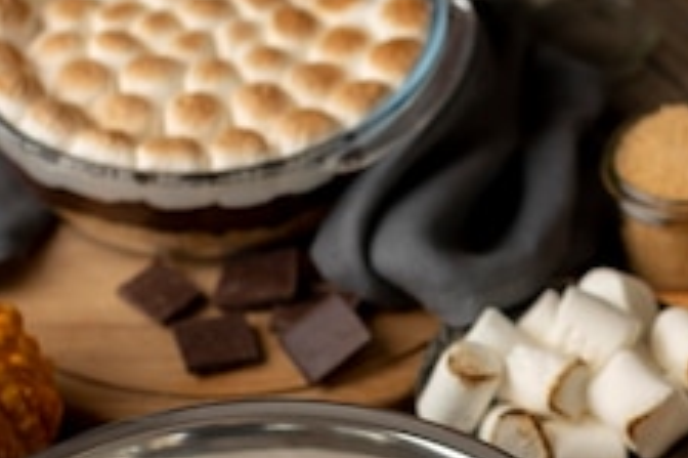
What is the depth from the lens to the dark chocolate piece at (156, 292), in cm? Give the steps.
Opposite edges: (143, 267), (183, 319)
True span across the line of sight ≈ 4.0 cm
Apparent span = sqrt((183 - 143)^2 + (319 - 267)^2) = 66 px
Focal length ≈ 2080 px
Depth = focal length * true span / apparent span = 2080 * 4.0 / 66 = 126.1 cm
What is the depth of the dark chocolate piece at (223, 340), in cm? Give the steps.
Opposite edges: (175, 344), (262, 344)
True span across the line of sight ≈ 5.2 cm
Apparent span = 262 - 175 = 87 px
Depth = focal length * true span / apparent span = 2080 * 5.2 / 87 = 124.3 cm
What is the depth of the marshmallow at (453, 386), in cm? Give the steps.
Opposite edges: (483, 343), (441, 426)
True span across the line of sight ≈ 5.2 cm
Apparent span = sqrt((483 - 441)^2 + (426 - 343)^2) = 93 px
Depth = focal length * true span / apparent span = 2080 * 5.2 / 93 = 116.3 cm
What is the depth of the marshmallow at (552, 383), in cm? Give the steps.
Opposite edges: (506, 378), (589, 378)
True span across the line of sight ≈ 4.6 cm
Apparent span = 589 - 506 = 83 px
Depth = focal length * true span / apparent span = 2080 * 4.6 / 83 = 115.3 cm
